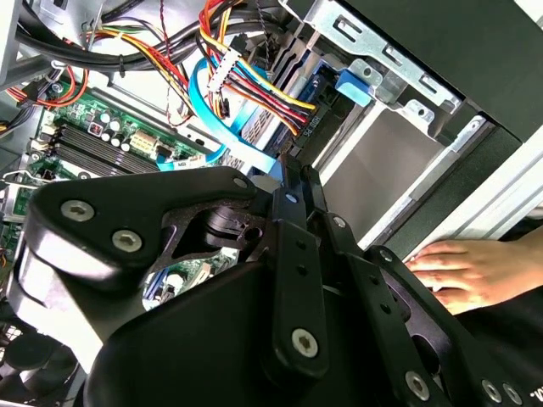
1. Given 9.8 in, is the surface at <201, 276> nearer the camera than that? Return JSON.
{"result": false}
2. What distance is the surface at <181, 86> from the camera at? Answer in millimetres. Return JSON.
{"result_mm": 227}
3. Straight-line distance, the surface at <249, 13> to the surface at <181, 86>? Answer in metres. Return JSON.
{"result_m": 0.065}
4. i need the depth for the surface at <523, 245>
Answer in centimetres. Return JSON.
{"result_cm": 41.4}
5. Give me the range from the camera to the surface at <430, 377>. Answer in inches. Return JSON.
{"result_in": 2.8}
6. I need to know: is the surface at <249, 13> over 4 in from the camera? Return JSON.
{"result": true}
